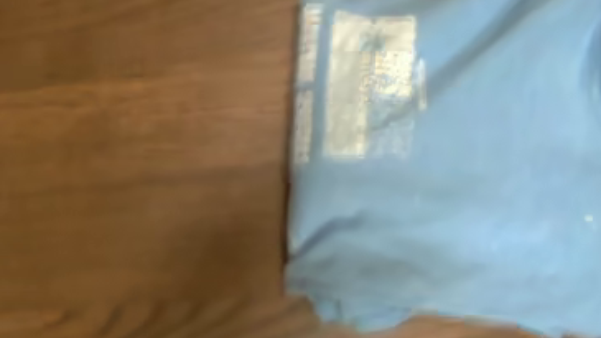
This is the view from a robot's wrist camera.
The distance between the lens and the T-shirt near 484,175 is 13.2 inches.
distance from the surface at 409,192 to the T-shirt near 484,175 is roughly 1.9 inches
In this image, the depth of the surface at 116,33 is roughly 14.4 inches.
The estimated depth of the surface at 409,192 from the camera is 13.0 inches.
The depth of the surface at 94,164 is 14.5 inches.
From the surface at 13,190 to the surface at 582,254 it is 15.0 inches.
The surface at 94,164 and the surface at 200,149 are 3.0 inches apart.
